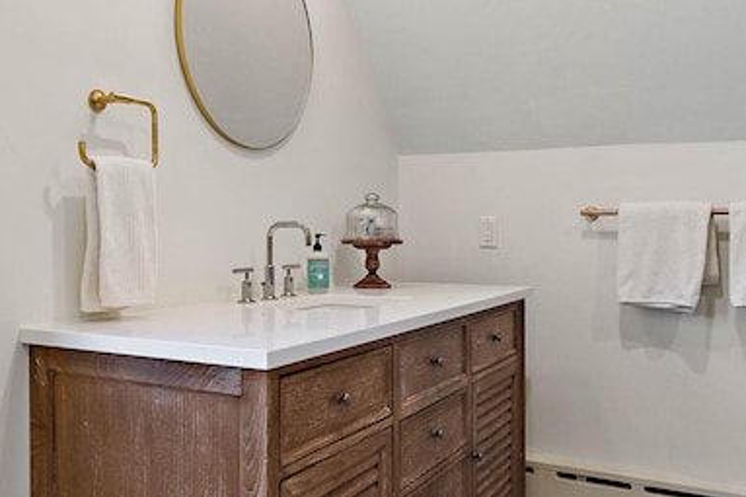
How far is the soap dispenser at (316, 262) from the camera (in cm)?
234.4
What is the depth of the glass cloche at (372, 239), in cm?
249.4
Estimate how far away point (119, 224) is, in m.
1.610
